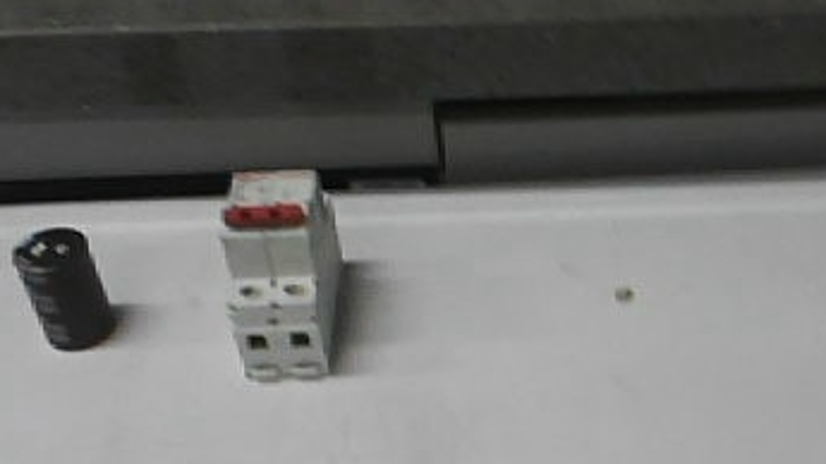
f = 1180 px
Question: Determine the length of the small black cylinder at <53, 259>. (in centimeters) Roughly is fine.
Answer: Approximately 5cm.

